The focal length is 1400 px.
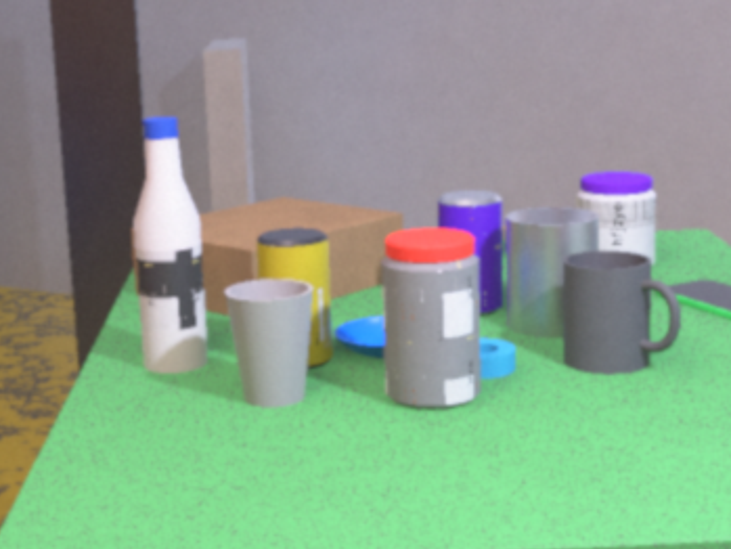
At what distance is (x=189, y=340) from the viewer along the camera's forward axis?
4.236ft

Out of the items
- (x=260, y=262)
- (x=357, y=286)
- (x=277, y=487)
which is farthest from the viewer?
(x=357, y=286)

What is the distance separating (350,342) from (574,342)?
0.672 feet

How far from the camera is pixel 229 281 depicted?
147.3cm

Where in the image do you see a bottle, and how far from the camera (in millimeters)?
(168, 258), 1268 millimeters

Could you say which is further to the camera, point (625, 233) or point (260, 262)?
point (625, 233)

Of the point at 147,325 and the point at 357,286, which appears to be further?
the point at 357,286

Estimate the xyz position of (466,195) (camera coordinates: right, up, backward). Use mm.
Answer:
(104, 81, -1449)

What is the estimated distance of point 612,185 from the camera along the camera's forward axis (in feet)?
5.212

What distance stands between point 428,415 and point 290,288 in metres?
0.170

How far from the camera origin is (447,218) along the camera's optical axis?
4.706 ft

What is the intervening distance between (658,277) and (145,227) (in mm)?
623

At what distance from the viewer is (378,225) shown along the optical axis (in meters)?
1.581

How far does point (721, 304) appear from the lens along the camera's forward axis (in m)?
1.433

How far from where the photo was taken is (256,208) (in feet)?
5.474

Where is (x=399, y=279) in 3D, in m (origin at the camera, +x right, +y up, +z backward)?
(0.027, -0.004, -1.145)

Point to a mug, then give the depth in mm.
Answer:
[543,265], 1350 mm

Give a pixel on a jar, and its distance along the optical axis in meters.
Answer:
(621, 210), 1.590 meters

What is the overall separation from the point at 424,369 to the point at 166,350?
0.878 feet

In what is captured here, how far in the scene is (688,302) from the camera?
1.461m
